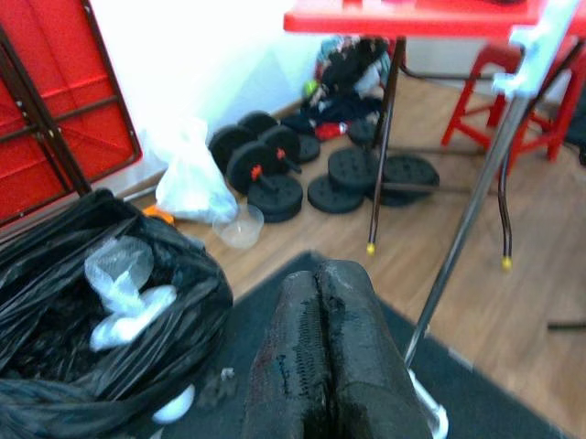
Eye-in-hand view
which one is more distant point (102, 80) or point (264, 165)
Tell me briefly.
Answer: Point (264, 165), it's more distant.
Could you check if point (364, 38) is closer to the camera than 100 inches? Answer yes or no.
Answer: Yes
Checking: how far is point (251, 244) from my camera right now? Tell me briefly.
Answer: The depth is 47.7 inches.
